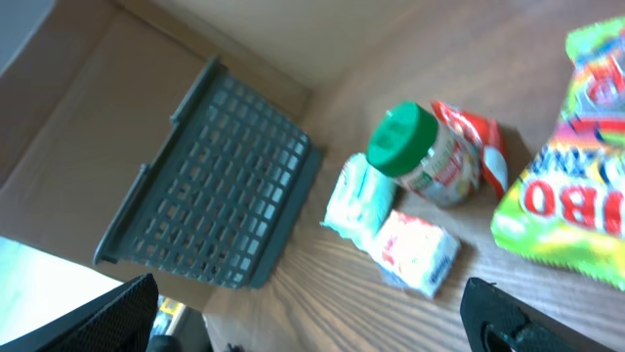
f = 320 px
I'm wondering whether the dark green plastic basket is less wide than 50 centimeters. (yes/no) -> yes
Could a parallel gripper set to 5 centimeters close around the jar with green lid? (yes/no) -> no
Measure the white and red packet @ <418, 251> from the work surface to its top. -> roughly 3.0 centimeters
